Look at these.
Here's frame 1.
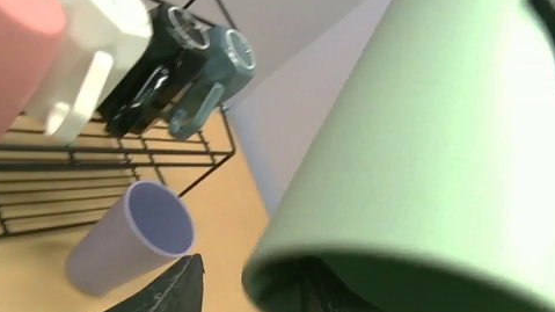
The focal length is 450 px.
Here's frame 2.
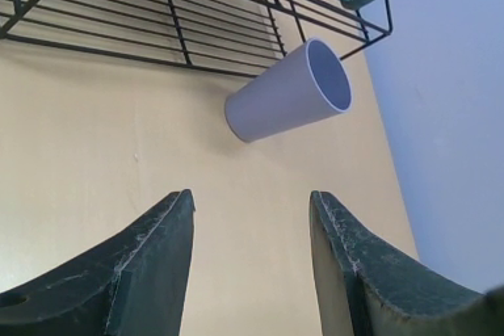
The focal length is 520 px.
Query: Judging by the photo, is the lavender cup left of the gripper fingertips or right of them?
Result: right
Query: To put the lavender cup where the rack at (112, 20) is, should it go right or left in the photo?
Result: left
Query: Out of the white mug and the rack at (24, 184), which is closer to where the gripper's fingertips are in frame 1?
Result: the white mug
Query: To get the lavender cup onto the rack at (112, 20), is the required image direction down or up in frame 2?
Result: up
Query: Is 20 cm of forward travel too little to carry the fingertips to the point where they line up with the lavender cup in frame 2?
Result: yes
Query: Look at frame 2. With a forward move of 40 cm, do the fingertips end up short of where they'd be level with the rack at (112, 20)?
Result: no
